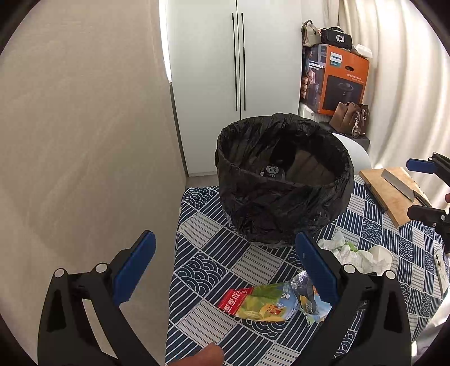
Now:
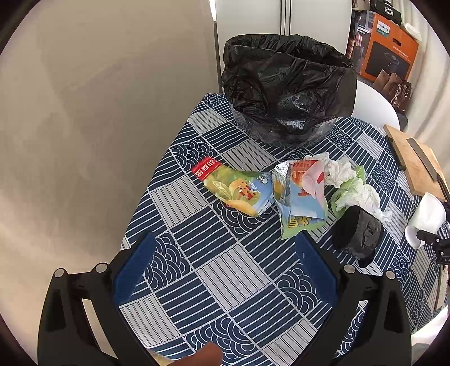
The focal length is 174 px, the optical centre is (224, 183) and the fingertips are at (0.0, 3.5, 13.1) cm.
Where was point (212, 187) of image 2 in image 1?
[244, 316]
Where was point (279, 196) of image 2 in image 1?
[305, 306]
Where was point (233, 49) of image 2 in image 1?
[240, 178]
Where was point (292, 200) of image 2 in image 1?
[319, 307]
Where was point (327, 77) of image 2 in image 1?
[337, 191]
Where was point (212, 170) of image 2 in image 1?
[240, 303]
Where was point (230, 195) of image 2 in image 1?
[261, 316]
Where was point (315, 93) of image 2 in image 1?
[323, 207]
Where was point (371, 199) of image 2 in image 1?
[365, 261]
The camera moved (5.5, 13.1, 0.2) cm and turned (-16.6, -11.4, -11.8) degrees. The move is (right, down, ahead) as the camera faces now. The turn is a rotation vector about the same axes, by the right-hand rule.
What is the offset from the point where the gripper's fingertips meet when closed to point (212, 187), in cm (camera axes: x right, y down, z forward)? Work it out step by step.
Same point in image 1: (244, 316)
Lens distortion: too large to triangulate
Depth ≈ 23.7 cm
Right of the camera = (x - centre x) · depth / focal length = (212 - 224) · 23.7 / 174 = -1.6 cm
Down from the camera = (y - centre y) · depth / focal length = (187 - 183) · 23.7 / 174 = 0.5 cm
From the fingertips = (right, down, depth) - fingertips = (-1.6, 0.5, 23.7) - (0.0, 3.5, 13.1) = (-1.6, -3.0, 10.6) cm
Between the fingers? no
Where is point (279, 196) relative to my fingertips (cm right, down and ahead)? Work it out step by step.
Same point in image 1: (305, 306)
Lens distortion: too large to triangulate
Depth ≈ 19.8 cm
Right of the camera ≈ 6.6 cm
Down from the camera ≈ 1.6 cm
From the fingertips = (right, down, depth) - fingertips = (6.6, 1.6, 19.8) - (0.0, 3.5, 13.1) = (6.6, -1.9, 6.7) cm
Between the fingers? no
